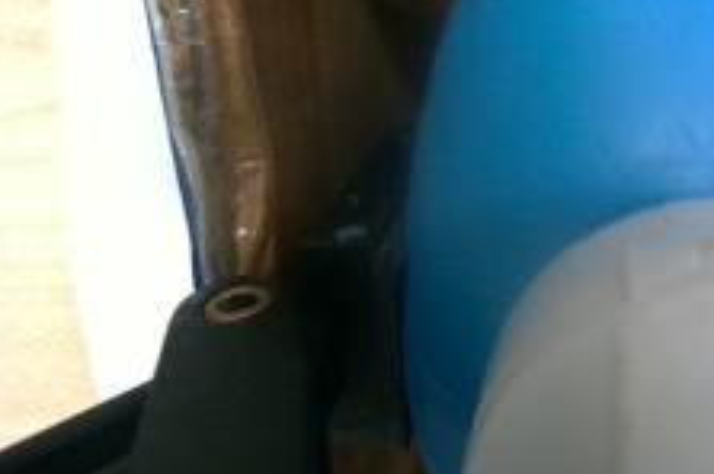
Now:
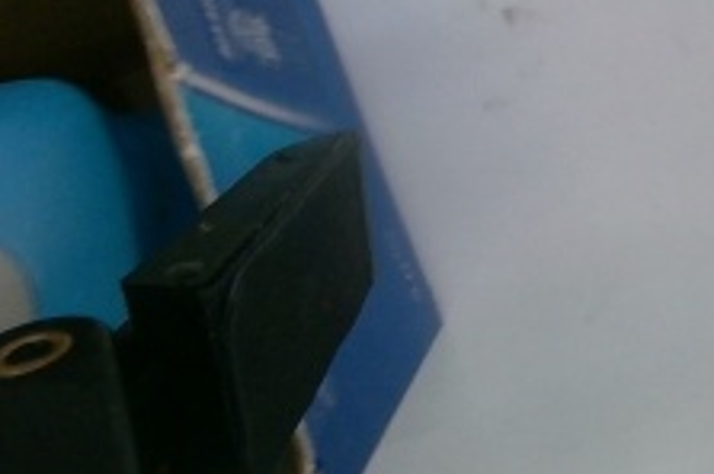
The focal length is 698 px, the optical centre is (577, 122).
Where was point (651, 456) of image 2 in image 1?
out of view
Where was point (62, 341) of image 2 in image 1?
on the gripper
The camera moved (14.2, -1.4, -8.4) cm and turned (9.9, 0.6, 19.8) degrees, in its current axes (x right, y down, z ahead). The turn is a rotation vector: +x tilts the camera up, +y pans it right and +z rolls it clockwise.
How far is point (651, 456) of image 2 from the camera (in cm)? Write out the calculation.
Same point in image 1: out of view, so can't triangulate
Depth ≈ 32.4 cm
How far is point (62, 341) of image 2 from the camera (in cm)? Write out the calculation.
Same point in image 1: it moves with the camera, so can't triangulate
Depth ≈ 6.1 cm
